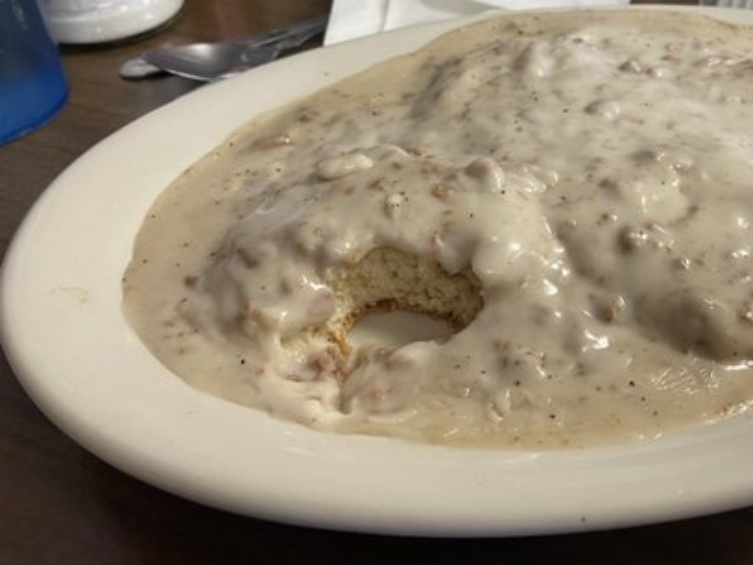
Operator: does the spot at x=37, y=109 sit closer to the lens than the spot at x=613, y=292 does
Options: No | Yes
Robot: No
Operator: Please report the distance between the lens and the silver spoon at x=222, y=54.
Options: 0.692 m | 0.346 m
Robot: 0.692 m
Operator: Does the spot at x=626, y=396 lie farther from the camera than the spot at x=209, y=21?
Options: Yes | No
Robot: No
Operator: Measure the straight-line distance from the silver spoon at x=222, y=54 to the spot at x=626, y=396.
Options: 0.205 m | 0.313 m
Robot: 0.313 m
